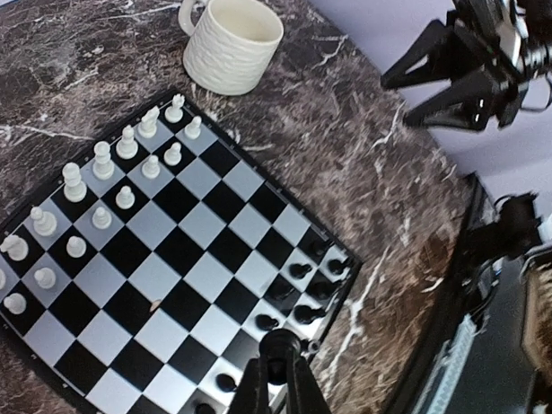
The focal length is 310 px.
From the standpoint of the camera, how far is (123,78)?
0.29 metres

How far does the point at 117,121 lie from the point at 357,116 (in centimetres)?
34.2

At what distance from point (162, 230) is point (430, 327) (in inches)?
14.52

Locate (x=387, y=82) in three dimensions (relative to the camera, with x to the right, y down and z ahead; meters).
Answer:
(0.098, -0.109, 0.244)

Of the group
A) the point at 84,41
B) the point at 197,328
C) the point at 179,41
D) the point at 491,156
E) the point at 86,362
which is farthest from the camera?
the point at 491,156

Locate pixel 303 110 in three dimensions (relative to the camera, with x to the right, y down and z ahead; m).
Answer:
(0.037, -0.128, 0.398)

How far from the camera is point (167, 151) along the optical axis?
263 mm

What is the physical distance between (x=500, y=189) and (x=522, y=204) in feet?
0.88

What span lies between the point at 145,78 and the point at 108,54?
0.06 meters

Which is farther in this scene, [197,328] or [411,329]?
[411,329]

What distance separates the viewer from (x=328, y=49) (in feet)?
1.61

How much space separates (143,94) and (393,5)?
0.51 m

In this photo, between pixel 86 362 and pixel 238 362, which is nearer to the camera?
pixel 86 362

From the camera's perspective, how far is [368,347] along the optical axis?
317mm

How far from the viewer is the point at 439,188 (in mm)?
499

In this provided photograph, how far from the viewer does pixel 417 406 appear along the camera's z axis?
31.7 centimetres

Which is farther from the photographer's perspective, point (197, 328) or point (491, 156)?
point (491, 156)

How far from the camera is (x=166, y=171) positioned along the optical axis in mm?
262

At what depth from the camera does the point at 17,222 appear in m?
0.18

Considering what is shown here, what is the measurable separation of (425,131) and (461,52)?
1.222 ft

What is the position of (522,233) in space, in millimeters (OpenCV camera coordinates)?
(371, 41, 359)

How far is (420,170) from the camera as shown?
485mm

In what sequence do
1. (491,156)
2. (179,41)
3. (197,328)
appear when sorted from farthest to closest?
(491,156) → (179,41) → (197,328)
